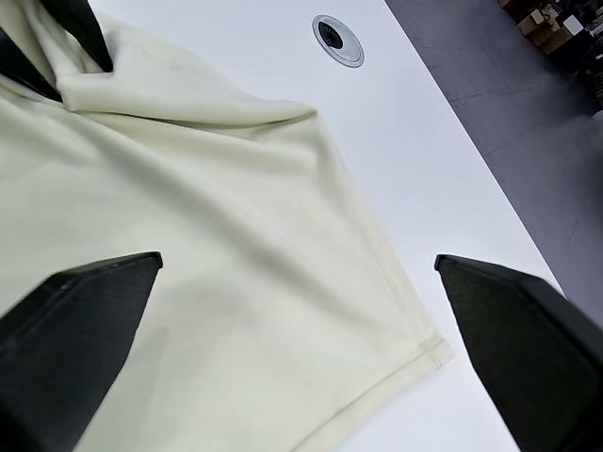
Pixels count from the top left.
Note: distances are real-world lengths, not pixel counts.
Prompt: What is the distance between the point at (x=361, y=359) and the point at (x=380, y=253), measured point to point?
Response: Roughly 2.9 inches.

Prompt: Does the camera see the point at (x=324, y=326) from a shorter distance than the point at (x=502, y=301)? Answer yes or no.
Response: No

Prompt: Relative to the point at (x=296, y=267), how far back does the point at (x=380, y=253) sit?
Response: Around 1.5 inches, I think.

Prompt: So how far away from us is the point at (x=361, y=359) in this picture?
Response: The camera is 6.7 inches from the point at (x=361, y=359).

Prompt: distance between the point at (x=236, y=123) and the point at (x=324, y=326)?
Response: Looks like 5.4 inches.

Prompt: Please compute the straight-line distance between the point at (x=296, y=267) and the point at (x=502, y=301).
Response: My estimate is 4.5 inches.

